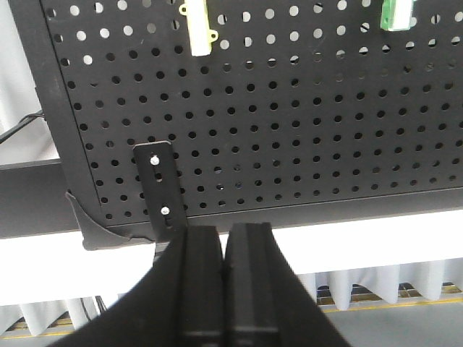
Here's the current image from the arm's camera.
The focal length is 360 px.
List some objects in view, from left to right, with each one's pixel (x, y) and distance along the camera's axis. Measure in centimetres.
- black metal bracket: [96, 237], 31.0 cm
- black metal bracket: [155, 163], 28.1 cm
- black metal bracket: [191, 296], 7.7 cm
- yellow and white tool: [202, 37], 23.0 cm
- black perforated metal panel: [294, 102], 26.8 cm

